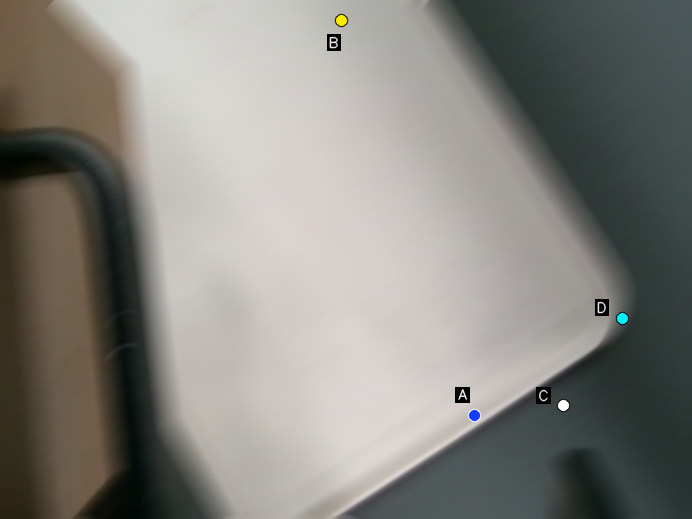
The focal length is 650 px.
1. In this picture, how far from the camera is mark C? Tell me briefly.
I'd estimate 38.2 cm.
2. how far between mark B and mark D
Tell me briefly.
It comes to 25.8 cm.
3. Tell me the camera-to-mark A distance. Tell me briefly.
Its depth is about 38.4 cm.
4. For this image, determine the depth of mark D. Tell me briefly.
38.5 cm from the camera.
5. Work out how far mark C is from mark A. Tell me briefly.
They're about 5.4 cm apart.
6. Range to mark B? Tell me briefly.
Approximately 41.3 cm.
